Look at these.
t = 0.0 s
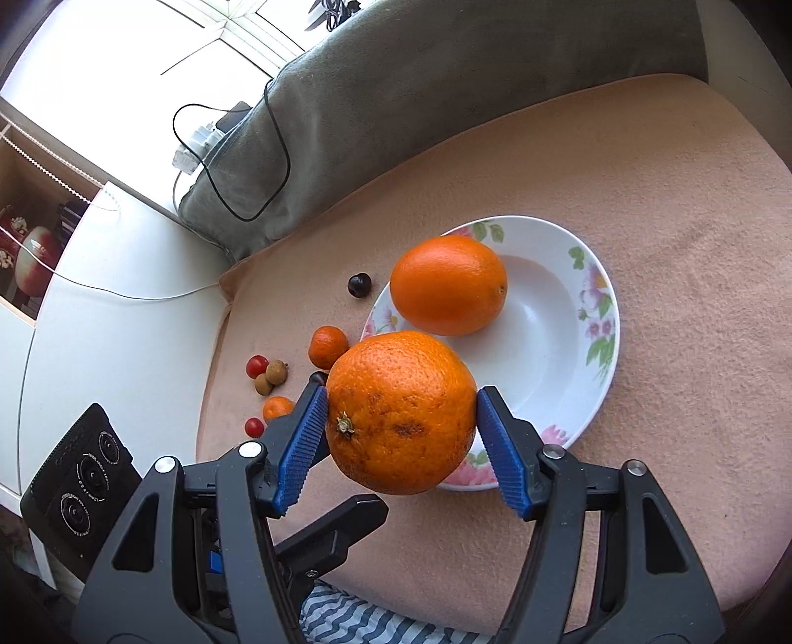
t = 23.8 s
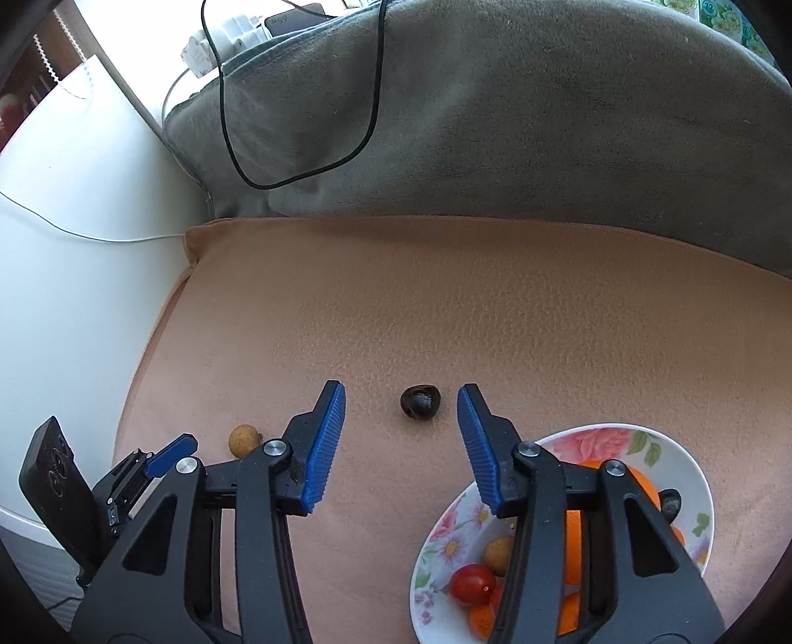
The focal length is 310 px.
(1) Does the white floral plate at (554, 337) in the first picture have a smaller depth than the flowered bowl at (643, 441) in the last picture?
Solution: nope
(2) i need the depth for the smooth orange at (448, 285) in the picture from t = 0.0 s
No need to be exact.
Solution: 170 millimeters
